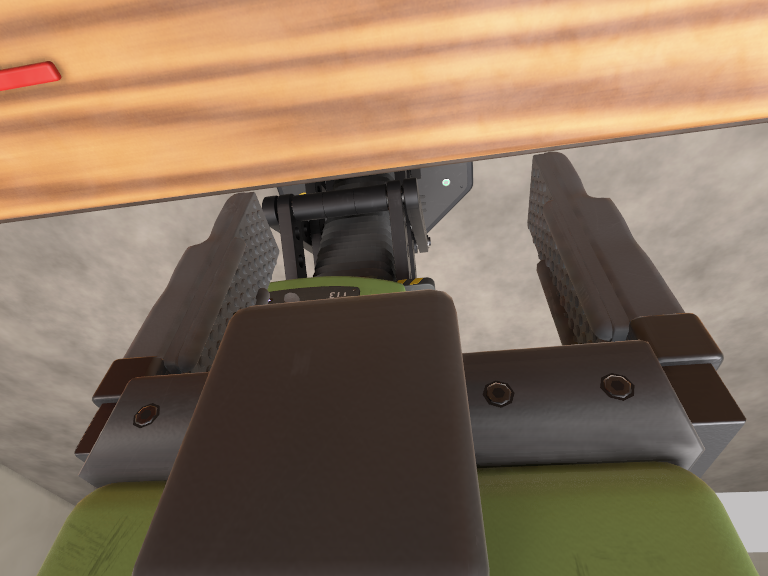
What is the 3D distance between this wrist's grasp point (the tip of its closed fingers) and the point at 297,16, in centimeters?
33.3

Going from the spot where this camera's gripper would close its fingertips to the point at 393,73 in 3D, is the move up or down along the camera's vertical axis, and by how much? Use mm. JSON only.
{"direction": "up", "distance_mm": 183}

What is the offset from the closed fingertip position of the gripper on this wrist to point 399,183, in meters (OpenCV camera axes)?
(0.021, -0.137, 0.529)

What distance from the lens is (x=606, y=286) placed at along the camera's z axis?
0.308ft

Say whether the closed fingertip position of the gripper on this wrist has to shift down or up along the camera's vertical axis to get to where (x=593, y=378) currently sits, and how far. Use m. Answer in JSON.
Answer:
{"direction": "down", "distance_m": 0.043}

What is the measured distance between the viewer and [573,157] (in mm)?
1326

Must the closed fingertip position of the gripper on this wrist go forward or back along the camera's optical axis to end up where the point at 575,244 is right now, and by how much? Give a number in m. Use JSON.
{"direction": "back", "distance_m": 0.050}

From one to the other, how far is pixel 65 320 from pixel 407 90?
2124 mm

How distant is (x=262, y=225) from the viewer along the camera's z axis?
0.510 ft

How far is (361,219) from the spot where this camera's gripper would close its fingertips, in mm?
682

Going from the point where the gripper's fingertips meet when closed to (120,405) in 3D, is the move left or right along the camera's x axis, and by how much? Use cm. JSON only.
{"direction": "left", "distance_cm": 5.2}

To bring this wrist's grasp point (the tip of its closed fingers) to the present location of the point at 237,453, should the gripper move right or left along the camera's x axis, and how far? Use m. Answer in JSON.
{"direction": "left", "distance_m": 0.018}

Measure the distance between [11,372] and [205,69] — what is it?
2.617 metres

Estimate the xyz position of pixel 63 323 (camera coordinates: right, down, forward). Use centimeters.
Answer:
(-145.7, 16.1, 195.3)

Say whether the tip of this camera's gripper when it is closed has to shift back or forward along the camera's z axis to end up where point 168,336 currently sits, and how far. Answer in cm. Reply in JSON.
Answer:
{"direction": "back", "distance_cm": 5.2}

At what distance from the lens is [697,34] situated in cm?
39.3

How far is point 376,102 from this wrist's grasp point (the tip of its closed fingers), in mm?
331

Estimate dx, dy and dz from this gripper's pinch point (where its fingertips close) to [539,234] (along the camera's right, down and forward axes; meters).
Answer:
(0.047, 0.012, -0.017)

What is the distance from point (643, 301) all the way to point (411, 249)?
2.540 ft

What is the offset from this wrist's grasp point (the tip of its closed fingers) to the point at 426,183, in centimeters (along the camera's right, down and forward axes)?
(10.8, -24.6, 97.3)
